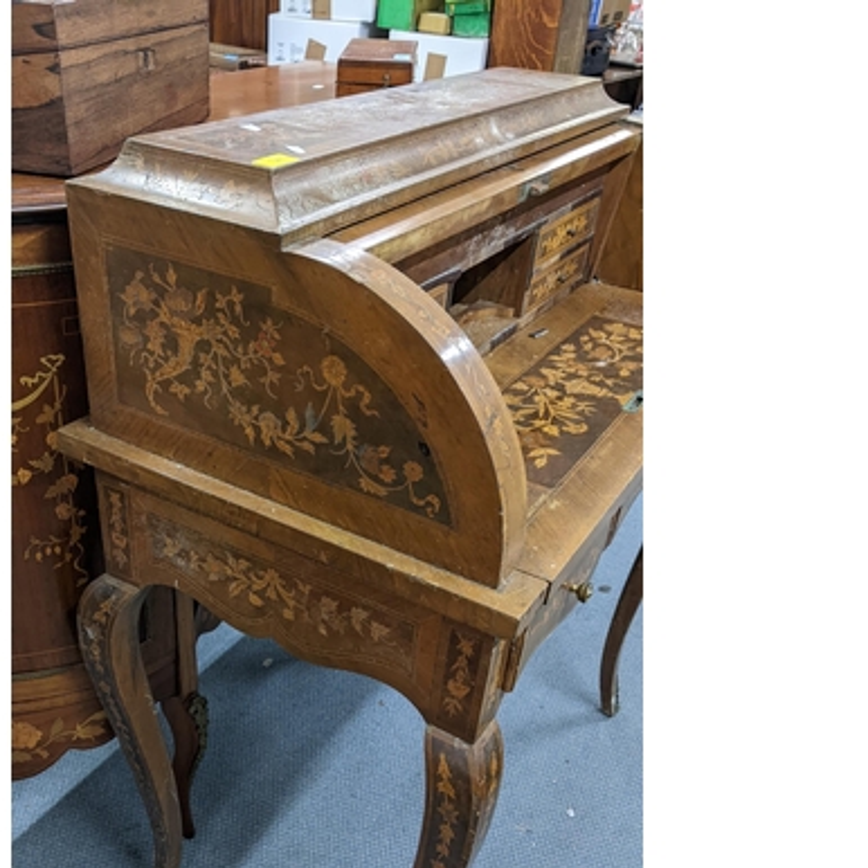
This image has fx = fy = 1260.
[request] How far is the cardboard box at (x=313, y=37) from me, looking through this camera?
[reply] Estimated at 3.323 metres.
